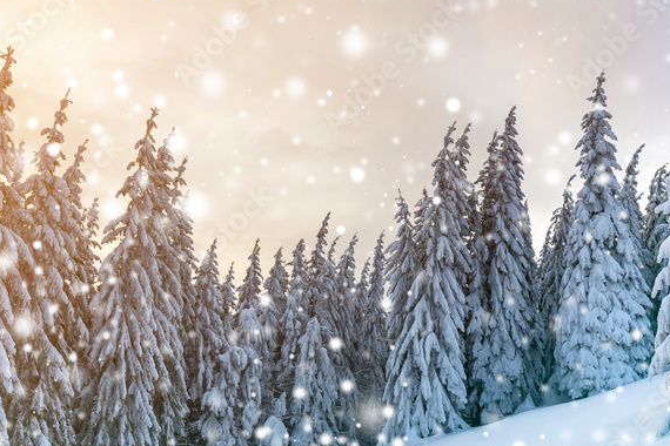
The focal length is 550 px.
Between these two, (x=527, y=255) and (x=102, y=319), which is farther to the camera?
(x=527, y=255)

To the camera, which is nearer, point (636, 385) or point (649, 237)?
point (636, 385)

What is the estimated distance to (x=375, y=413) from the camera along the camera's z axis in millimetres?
32190

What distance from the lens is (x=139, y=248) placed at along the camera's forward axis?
19562 mm

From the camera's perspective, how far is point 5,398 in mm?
15157

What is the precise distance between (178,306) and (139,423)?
503 centimetres

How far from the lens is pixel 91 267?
20.9 m

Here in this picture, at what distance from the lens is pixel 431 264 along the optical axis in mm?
24214

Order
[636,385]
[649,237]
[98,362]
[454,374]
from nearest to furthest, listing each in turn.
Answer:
[636,385] < [98,362] < [454,374] < [649,237]

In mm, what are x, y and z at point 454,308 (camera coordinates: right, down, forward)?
(5111, 3742, 23772)

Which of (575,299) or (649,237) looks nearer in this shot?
(575,299)

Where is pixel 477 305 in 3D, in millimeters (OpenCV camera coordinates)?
(6459, 3838, 25109)

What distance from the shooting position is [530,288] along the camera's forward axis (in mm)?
25843

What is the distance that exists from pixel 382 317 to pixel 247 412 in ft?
53.8

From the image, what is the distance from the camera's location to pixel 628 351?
2418 cm

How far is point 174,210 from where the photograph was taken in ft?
71.1

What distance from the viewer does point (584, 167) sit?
85.1 feet

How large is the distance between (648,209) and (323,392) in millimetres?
22328

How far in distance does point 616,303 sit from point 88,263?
73.0ft

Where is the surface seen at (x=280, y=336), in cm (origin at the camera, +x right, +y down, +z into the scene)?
(-330, 675, 3187)

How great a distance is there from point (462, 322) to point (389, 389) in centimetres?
439

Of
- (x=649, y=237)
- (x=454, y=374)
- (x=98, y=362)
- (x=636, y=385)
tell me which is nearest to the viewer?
(x=636, y=385)

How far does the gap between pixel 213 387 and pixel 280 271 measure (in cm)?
1348
